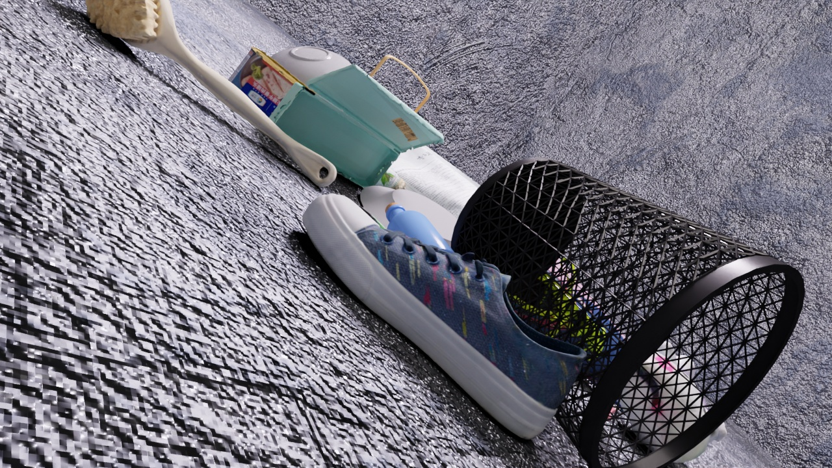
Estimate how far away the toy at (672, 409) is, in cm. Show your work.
Endpoints: (639, 368), (703, 451)
True span ≈ 13.0 cm
Apparent span = √((703 - 639)² + (451 - 368)²) = 105 px
Focal length ≈ 600 px
Distance = focal length · true span / apparent span = 600 · 13.0 / 105 = 74.3 cm
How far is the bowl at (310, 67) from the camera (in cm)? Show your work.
Endpoints: (271, 55), (350, 64)
True span ≈ 10.6 cm
Apparent span = √((350 - 271)² + (64 - 55)²) = 80 px
Distance = focal length · true span / apparent span = 600 · 10.6 / 80 = 79.5 cm
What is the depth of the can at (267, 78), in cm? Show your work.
Endpoints: (229, 78), (304, 86)
True span ≈ 8.9 cm
Apparent span = √((304 - 229)² + (86 - 78)²) = 75 px
Distance = focal length · true span / apparent span = 600 · 8.9 / 75 = 71.2 cm
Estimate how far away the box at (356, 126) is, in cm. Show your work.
Endpoints: (270, 116), (443, 141)
True span ≈ 20.4 cm
Apparent span = √((443 - 270)² + (141 - 116)²) = 175 px
Distance = focal length · true span / apparent span = 600 · 20.4 / 175 = 69.9 cm
